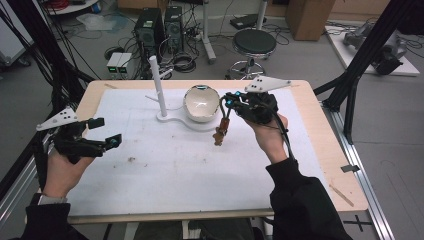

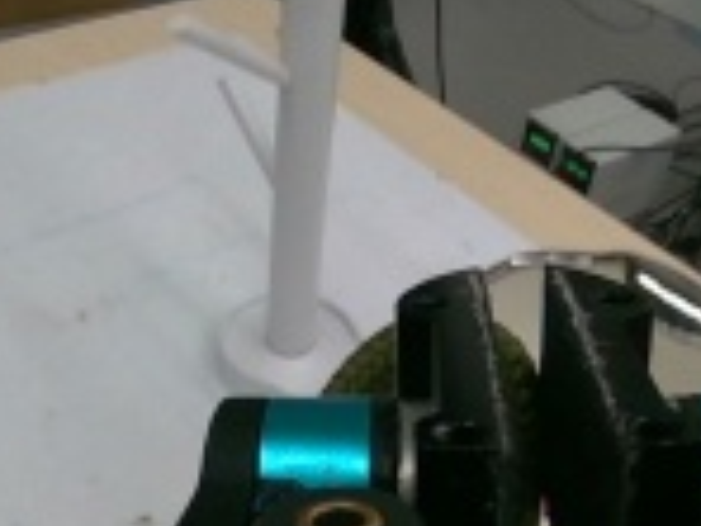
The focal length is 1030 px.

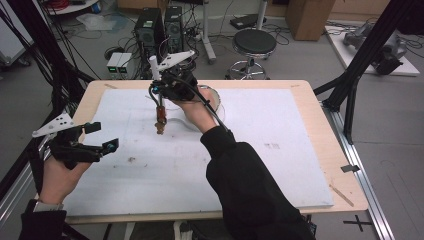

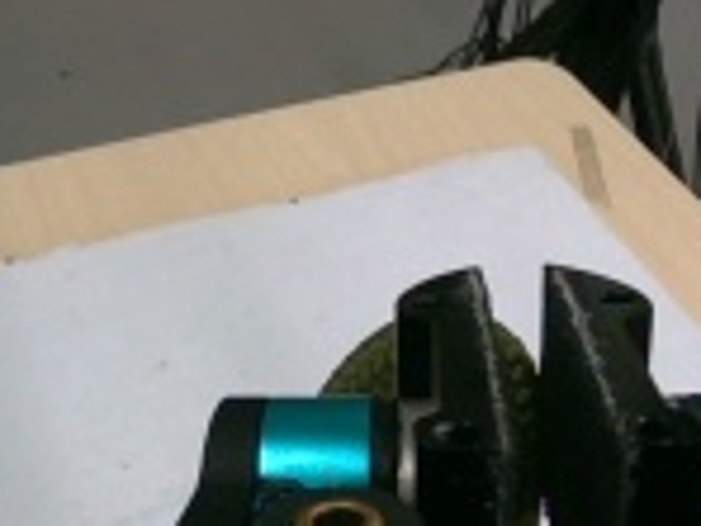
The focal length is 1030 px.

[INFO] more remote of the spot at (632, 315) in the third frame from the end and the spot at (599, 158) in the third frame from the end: spot at (599, 158) in the third frame from the end
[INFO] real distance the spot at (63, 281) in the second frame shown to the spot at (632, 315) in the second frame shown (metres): 0.39
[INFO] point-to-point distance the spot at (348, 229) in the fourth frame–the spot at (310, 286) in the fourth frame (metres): 0.04
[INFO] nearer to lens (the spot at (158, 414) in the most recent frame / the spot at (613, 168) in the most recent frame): spot at (158, 414) in the most recent frame
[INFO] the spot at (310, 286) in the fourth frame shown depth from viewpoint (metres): 0.44
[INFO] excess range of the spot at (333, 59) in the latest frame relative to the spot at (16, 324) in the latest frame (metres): 1.37
